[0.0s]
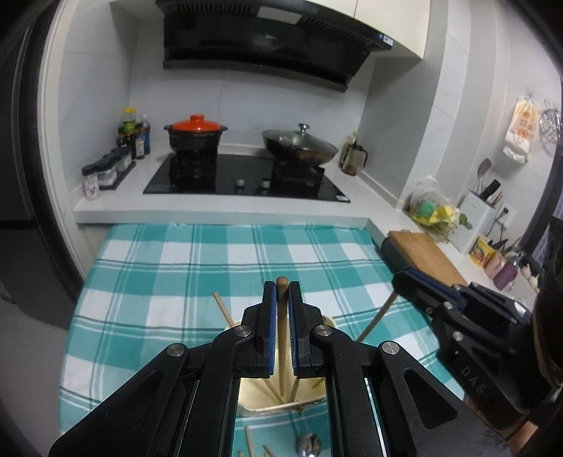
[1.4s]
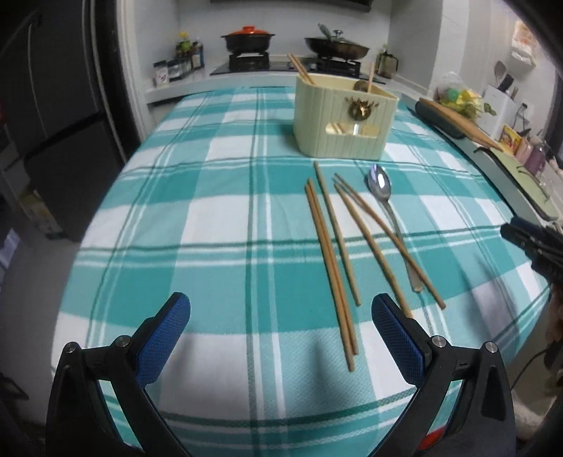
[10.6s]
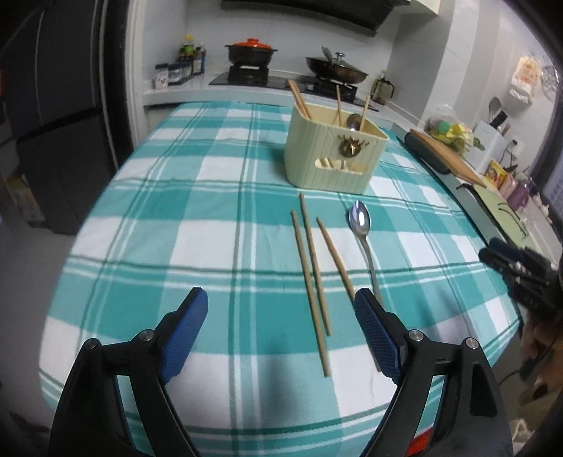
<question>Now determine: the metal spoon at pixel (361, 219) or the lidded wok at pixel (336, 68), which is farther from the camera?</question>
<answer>lidded wok</answer>
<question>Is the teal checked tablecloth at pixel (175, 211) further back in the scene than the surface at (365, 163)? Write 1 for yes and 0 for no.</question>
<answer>0</answer>
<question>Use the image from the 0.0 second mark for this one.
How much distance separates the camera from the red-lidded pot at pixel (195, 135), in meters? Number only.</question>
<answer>0.652</answer>
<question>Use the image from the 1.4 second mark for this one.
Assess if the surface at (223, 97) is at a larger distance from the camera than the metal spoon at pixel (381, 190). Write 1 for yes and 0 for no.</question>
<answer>1</answer>
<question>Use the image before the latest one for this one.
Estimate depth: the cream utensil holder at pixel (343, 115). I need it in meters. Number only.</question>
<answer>0.281</answer>
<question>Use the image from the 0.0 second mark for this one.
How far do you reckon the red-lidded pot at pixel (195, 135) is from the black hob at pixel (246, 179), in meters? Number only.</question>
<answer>0.249</answer>
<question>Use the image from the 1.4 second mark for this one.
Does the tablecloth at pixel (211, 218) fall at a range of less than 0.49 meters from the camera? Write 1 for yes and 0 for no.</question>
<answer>1</answer>
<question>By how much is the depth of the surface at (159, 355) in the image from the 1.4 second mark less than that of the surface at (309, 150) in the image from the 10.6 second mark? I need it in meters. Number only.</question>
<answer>0.246</answer>
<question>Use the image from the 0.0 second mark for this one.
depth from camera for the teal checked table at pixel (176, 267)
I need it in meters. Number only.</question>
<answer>0.465</answer>
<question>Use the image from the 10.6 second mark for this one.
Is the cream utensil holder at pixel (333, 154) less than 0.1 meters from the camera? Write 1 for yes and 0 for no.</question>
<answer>0</answer>
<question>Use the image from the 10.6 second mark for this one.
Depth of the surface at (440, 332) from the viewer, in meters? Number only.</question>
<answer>0.215</answer>
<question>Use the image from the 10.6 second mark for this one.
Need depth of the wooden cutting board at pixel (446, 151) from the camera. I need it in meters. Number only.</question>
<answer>0.591</answer>
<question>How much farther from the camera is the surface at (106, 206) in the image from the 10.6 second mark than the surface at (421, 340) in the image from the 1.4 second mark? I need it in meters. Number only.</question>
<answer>0.203</answer>
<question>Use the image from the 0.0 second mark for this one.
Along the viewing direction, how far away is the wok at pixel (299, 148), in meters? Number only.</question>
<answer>0.710</answer>
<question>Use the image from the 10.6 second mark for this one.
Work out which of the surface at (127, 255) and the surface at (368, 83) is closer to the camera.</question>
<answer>surface at (127, 255)</answer>
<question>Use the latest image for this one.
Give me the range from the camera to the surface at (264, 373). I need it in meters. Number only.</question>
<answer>0.170</answer>
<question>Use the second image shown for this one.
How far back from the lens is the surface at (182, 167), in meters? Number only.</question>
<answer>0.318</answer>
